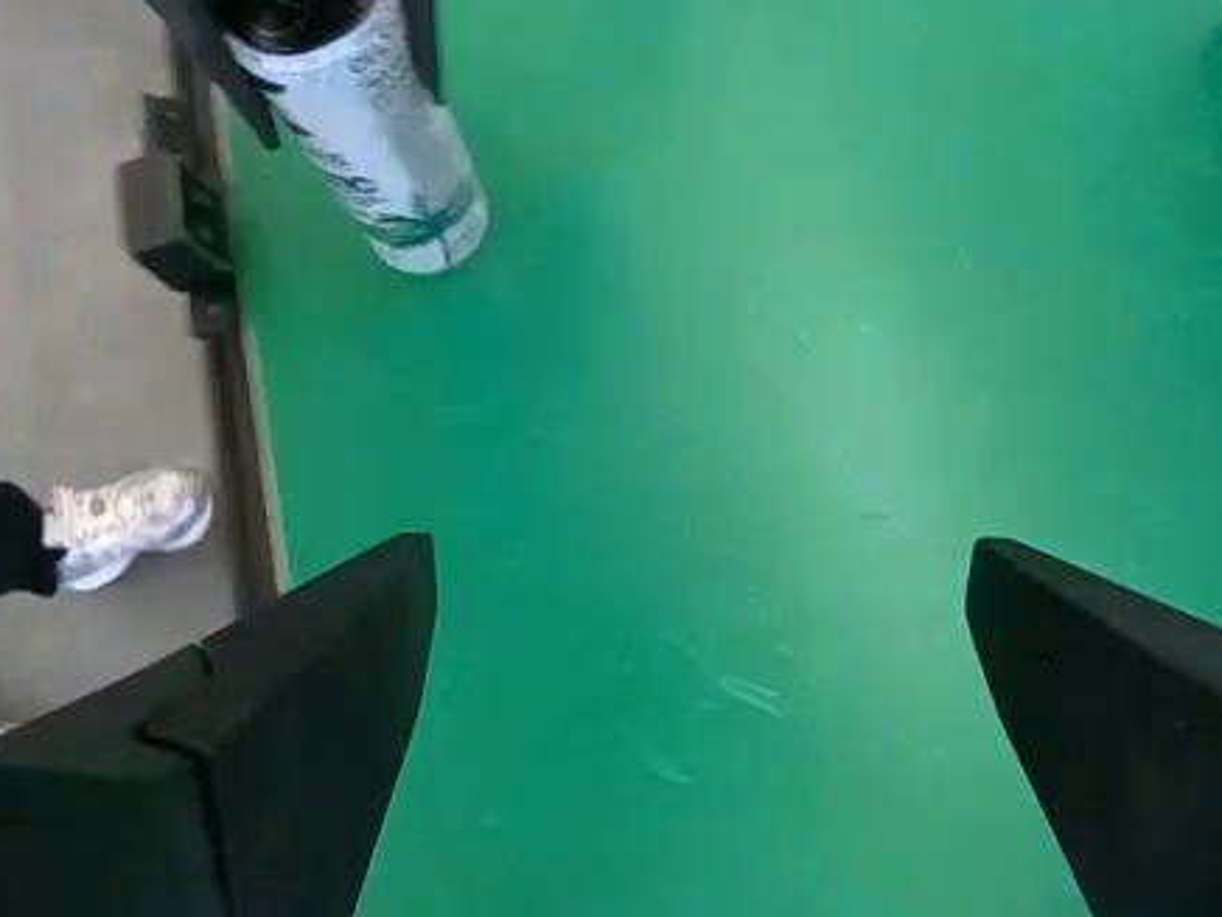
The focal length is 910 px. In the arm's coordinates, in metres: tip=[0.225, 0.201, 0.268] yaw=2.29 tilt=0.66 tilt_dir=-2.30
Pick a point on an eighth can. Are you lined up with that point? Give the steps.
Eighth can: pixel (340, 93)
Spot straight below the gripper: (709, 660)
Error right in the image ≈ -0.118 m
Error up in the image ≈ 0.174 m
Image right, in the arm's axes = (cos(yaw), sin(yaw)) = (cos(2.29), sin(2.29)) = (-0.659, 0.752)
Image up, in the arm's axes = (-sin(yaw), cos(yaw)) = (-0.752, -0.659)
Move = error right · image right + error up · image up = -0.118 · (-0.659, 0.752) + 0.174 · (-0.752, -0.659) = (-0.053, -0.203) m
Target = tip + move = (0.225, 0.201) + (-0.053, -0.203) = (0.172, -0.002) m
Length of the move = √((-0.053)² + (-0.203)²) = 0.210 m
Lined up (within 0.02 m)? 0.210 ≥ 0.02, so no
